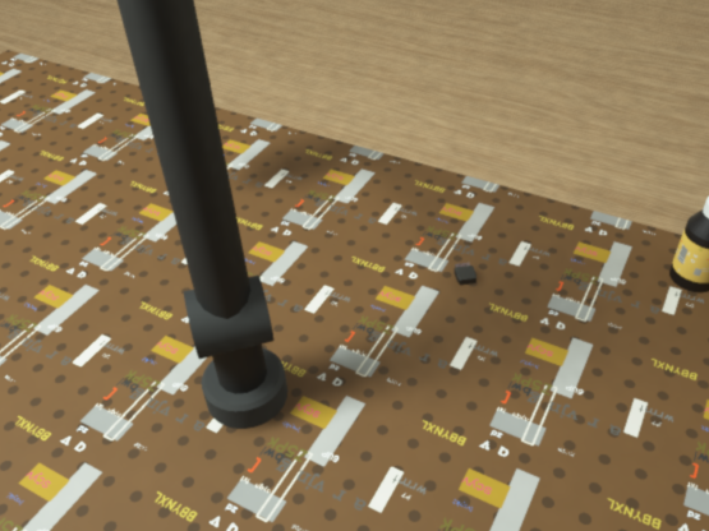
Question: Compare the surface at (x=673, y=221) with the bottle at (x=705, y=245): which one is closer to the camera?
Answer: the bottle at (x=705, y=245)

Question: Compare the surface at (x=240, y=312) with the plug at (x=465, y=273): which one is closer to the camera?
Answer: the surface at (x=240, y=312)

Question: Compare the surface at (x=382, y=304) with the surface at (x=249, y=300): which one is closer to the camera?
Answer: the surface at (x=249, y=300)

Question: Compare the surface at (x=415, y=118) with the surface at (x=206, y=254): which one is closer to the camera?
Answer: the surface at (x=206, y=254)

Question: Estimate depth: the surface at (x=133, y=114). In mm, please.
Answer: 1094 mm

